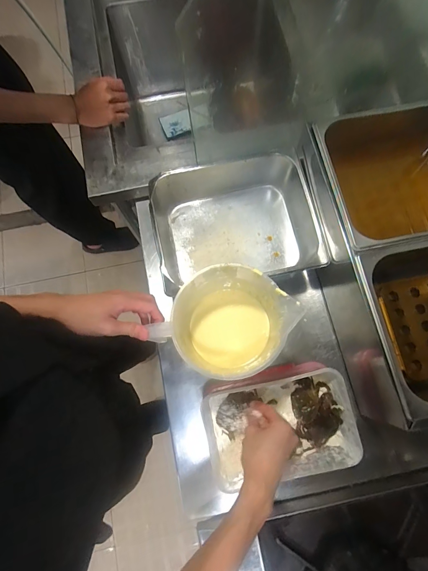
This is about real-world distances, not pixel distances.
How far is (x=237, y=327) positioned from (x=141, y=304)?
171 millimetres

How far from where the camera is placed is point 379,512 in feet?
1.593

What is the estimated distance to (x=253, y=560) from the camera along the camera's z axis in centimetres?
48.2

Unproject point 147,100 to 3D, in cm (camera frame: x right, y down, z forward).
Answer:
(-23.7, -66.0, 110.5)

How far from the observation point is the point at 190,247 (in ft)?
2.235

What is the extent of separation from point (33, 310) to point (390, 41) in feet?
3.048

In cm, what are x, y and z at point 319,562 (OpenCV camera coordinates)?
(17.6, 45.9, 47.9)

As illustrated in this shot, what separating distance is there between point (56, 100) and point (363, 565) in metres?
1.044

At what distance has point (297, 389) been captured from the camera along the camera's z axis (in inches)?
22.65

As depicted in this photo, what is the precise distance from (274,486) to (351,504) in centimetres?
21.8

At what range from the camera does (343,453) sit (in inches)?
20.43

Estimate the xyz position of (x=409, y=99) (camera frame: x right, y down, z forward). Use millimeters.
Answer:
(376, -356, 576)

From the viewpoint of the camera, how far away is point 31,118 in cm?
65.3

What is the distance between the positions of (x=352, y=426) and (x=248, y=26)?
118.1cm

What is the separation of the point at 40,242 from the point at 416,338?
1.630m

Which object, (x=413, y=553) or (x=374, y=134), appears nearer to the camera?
(x=413, y=553)

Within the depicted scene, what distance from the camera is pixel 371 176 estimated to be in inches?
28.75

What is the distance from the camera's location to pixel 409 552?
1.608 ft

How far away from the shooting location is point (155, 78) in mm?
1126

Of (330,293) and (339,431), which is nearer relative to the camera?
(339,431)

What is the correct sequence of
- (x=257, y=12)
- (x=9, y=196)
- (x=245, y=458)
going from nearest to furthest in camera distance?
(x=245, y=458) < (x=257, y=12) < (x=9, y=196)

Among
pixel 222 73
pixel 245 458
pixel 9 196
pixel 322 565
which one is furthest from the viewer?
pixel 9 196
